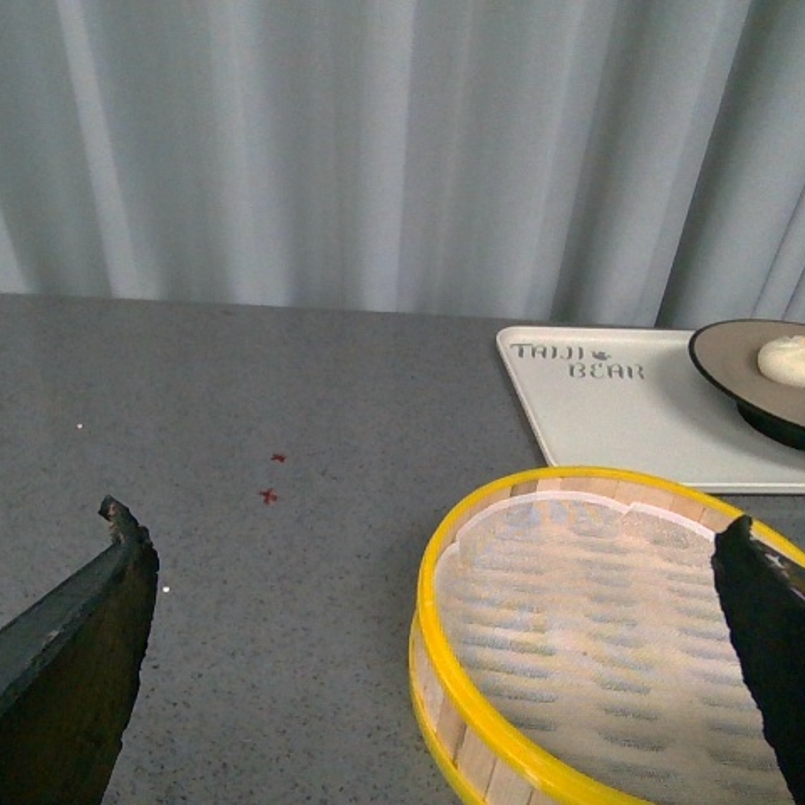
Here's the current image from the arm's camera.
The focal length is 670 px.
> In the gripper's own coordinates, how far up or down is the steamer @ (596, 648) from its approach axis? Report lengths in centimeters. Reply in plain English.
In the tool frame, the vertical correction needed to align with the steamer @ (596, 648) is 21.8 cm down.
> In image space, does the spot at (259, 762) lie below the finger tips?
Yes.
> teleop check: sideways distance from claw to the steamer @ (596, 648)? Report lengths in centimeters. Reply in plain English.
The left-right offset of the steamer @ (596, 648) with respect to the end effector is 11.2 cm right.
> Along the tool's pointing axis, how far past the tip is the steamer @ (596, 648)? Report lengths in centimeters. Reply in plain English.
The approach-axis offset between the TCP and the steamer @ (596, 648) is 16.8 cm.
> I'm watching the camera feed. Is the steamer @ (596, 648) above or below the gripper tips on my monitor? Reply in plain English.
In the photo, the steamer @ (596, 648) is below the gripper tips.
